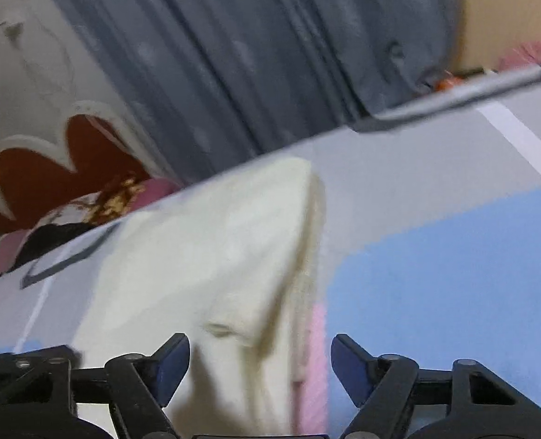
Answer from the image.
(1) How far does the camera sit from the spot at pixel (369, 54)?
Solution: 915 mm
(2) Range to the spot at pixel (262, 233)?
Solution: 209 mm
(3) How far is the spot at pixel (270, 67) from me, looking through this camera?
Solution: 1039 mm
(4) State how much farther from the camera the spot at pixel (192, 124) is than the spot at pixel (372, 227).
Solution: 925 mm
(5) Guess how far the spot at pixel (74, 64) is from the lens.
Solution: 1112 mm
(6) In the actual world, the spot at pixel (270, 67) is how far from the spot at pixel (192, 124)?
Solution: 327 mm
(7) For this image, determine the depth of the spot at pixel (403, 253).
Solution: 182 mm
